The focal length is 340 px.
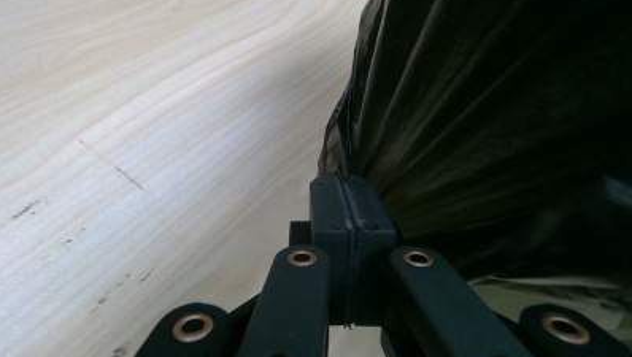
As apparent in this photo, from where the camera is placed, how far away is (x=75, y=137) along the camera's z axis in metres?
0.18

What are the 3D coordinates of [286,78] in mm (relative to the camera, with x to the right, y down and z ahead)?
(-23, -77, 265)

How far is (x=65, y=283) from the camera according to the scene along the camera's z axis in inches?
5.87

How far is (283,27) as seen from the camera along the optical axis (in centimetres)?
29.7

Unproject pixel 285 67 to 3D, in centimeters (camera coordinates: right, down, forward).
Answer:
(-2.5, -8.8, 27.1)

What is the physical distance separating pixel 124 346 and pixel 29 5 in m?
0.23

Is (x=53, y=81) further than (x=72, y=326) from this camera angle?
Yes

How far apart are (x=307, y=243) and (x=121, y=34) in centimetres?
22.9

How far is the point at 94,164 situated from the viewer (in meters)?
0.18

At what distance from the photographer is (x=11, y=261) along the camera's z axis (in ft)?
0.48

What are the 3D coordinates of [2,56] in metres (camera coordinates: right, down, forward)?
(-0.184, -0.072, 0.196)

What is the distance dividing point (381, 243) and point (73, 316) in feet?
0.47

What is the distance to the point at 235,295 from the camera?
0.17m

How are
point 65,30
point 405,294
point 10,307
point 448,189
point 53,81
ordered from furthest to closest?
1. point 65,30
2. point 53,81
3. point 10,307
4. point 448,189
5. point 405,294

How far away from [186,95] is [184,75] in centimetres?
1.9

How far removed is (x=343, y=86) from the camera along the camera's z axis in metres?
0.28

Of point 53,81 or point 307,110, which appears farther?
point 307,110

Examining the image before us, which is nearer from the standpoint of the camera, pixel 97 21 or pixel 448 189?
pixel 448 189

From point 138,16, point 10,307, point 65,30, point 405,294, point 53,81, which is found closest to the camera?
point 405,294

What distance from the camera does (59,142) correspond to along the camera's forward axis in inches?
7.11

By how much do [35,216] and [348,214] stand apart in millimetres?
158

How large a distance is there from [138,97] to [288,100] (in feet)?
0.33

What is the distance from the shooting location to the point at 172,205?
184 millimetres
